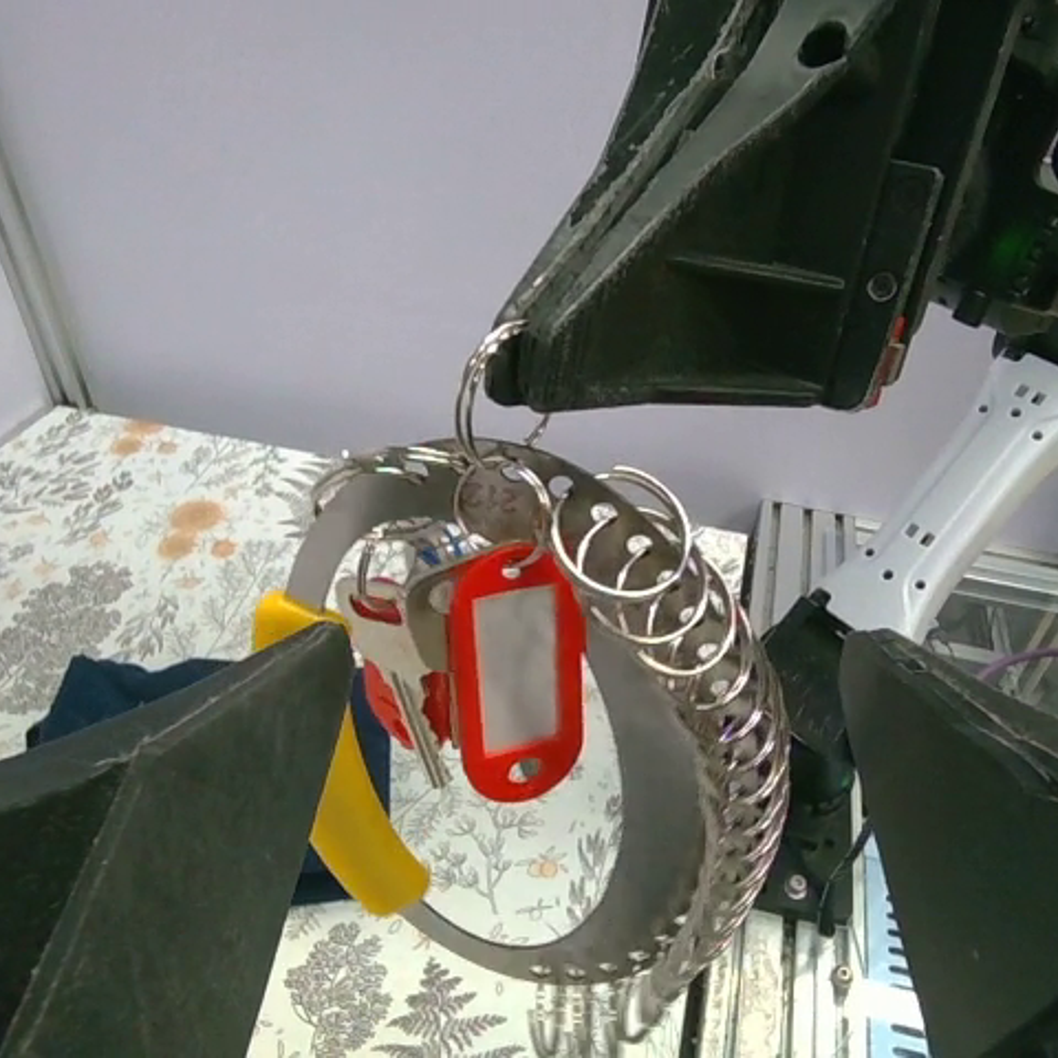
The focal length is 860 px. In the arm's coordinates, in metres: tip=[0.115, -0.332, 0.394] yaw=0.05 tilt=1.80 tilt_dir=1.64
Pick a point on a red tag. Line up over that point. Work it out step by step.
Red tag: pixel (514, 664)
Spot straight below the gripper: (592, 647)
Error right in the picture ≈ -0.013 m
Error up in the picture ≈ -0.007 m
Picture right, in the arm's axes = (cos(yaw), sin(yaw)) = (cos(0.05), sin(0.05)) = (0.999, 0.050)
Picture up, in the arm's axes = (-sin(yaw), cos(yaw)) = (-0.050, 0.999)
Move = error right × picture right + error up × picture up = -0.013 × (0.999, 0.050) + (-0.007) × (-0.050, 0.999) = (-0.013, -0.008) m
Target = tip + move = (0.115, -0.332) + (-0.013, -0.008) = (0.102, -0.340) m
Distance to move = √((-0.013)² + (-0.008)²) = 0.015 m
Lined up to begin with (within 0.02 m)? 0.015 < 0.02, so yes
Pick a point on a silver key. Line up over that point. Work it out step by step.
Silver key: pixel (404, 679)
Spot straight below the gripper: (592, 647)
Error right in the picture ≈ -0.032 m
Error up in the picture ≈ -0.002 m
Picture right, in the arm's axes = (cos(yaw), sin(yaw)) = (cos(0.05), sin(0.05)) = (0.999, 0.050)
Picture up, in the arm's axes = (-sin(yaw), cos(yaw)) = (-0.050, 0.999)
Move = error right × picture right + error up × picture up = -0.032 × (0.999, 0.050) + (-0.002) × (-0.050, 0.999) = (-0.032, -0.004) m
Target = tip + move = (0.115, -0.332) + (-0.032, -0.004) = (0.083, -0.336) m
Distance to move = √((-0.032)² + (-0.004)²) = 0.032 m
Lined up to begin with (within 0.02 m)? 0.032 ≥ 0.02, so no
